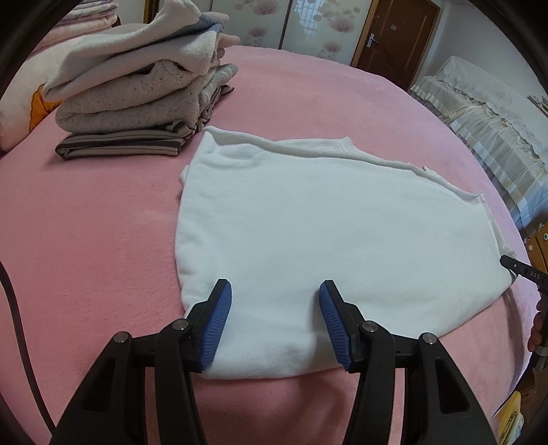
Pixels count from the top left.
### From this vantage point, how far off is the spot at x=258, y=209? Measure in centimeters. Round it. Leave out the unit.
16

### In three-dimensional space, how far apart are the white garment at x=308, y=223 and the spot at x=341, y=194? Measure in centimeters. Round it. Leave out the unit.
5

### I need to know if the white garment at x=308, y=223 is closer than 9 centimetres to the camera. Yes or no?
No.

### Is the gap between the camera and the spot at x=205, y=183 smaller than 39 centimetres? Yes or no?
Yes.

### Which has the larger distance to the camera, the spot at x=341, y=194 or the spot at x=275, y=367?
spot at x=341, y=194

